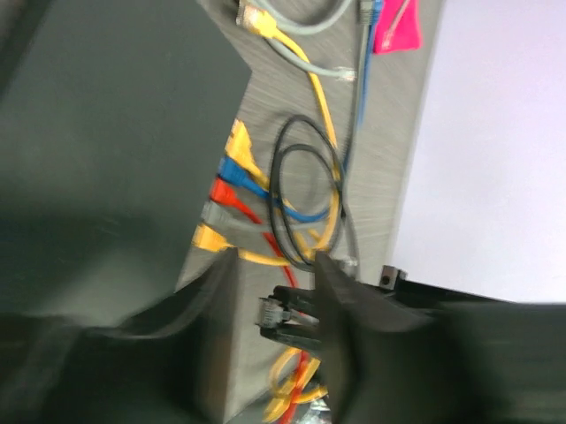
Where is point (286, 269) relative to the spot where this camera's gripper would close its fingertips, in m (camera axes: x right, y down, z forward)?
(0.006, 0.036, 0.190)

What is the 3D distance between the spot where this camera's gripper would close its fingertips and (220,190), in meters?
0.076

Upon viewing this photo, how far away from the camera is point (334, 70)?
12.74 inches

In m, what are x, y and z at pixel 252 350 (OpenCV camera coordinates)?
(-0.030, 0.129, 0.326)

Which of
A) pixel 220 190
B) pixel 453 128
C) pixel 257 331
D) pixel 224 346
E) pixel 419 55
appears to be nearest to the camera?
pixel 224 346

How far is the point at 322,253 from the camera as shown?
0.435 feet

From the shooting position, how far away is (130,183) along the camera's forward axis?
0.488ft

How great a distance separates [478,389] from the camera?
0.103ft

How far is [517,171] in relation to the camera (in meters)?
0.662

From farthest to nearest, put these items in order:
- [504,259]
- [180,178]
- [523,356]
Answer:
[504,259] → [180,178] → [523,356]

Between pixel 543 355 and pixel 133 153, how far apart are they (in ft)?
0.493

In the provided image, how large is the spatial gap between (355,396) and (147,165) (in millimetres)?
128

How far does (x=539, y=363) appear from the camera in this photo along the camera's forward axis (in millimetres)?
31

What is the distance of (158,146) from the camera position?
0.157 metres

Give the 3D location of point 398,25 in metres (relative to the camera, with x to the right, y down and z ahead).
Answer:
(0.148, -0.244, 0.444)

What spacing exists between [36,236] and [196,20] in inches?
4.61

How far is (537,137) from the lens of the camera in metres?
0.648

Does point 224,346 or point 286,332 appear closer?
point 224,346

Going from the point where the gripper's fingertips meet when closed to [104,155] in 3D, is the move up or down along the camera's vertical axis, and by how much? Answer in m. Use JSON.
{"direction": "up", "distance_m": 0.042}

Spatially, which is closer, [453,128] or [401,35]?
[401,35]

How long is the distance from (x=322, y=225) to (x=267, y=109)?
161mm

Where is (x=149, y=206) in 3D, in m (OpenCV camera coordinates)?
(-0.062, -0.004, 0.159)

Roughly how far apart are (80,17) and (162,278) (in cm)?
11.4

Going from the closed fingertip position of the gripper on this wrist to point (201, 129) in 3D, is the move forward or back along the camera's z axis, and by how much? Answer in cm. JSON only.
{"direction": "forward", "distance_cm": 2.9}

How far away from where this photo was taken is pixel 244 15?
0.191 m

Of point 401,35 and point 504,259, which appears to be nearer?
point 401,35

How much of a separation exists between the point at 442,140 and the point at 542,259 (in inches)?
11.58
